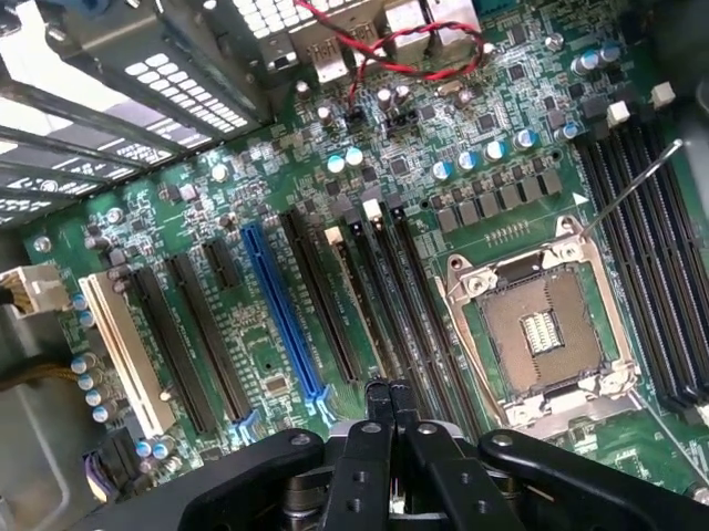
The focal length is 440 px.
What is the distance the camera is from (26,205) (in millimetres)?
196

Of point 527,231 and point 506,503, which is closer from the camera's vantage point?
point 506,503

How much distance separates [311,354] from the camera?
0.221m

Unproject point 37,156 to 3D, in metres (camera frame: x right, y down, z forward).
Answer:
(-0.113, -0.041, 0.154)

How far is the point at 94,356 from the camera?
0.226 meters

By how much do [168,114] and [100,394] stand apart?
5.91 inches

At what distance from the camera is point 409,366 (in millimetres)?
216

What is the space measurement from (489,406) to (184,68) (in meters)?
0.196

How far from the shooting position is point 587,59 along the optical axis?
0.639ft

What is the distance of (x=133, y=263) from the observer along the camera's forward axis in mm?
220

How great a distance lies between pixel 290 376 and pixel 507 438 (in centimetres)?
13.8

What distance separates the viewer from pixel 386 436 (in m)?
0.108

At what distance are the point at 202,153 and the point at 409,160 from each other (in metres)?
0.101

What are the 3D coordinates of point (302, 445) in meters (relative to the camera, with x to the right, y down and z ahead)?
(-0.012, 0.041, 0.101)

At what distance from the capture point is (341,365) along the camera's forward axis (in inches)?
8.36

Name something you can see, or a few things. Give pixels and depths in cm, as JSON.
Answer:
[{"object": "CPU socket", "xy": [543, 328], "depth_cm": 21.4}]

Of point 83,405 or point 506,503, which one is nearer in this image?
point 506,503

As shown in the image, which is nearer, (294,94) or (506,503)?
(506,503)
